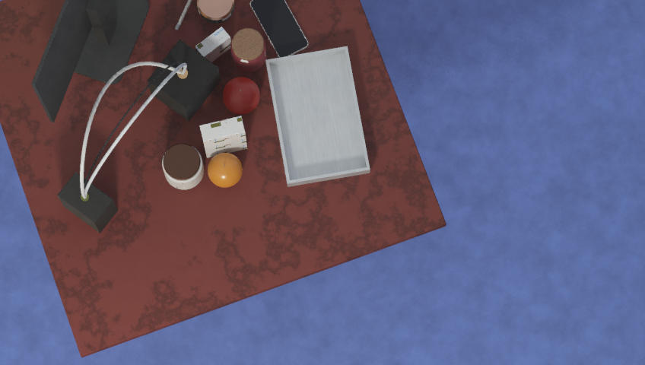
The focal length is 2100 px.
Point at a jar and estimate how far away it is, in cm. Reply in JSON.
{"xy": [248, 50], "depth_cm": 467.3}
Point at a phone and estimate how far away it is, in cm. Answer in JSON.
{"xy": [280, 26], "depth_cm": 478.7}
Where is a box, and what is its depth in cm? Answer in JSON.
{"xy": [224, 136], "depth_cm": 457.4}
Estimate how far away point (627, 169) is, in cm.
542.8
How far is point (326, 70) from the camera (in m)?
4.771
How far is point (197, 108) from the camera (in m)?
4.735
